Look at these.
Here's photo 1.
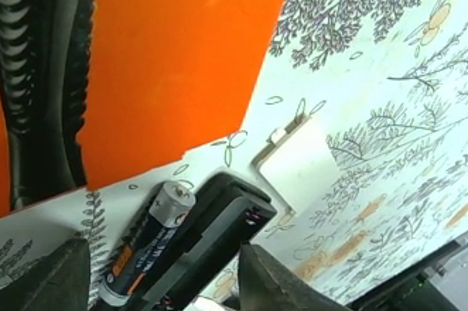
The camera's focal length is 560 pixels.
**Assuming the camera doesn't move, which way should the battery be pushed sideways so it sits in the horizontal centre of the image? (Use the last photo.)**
right

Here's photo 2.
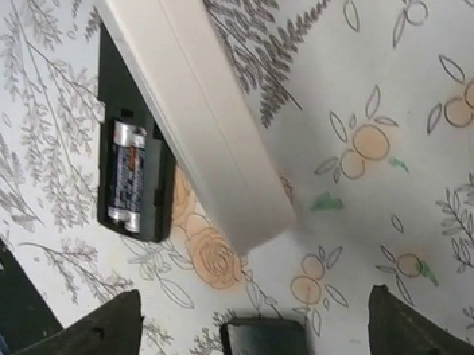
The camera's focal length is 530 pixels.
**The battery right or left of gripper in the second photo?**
left

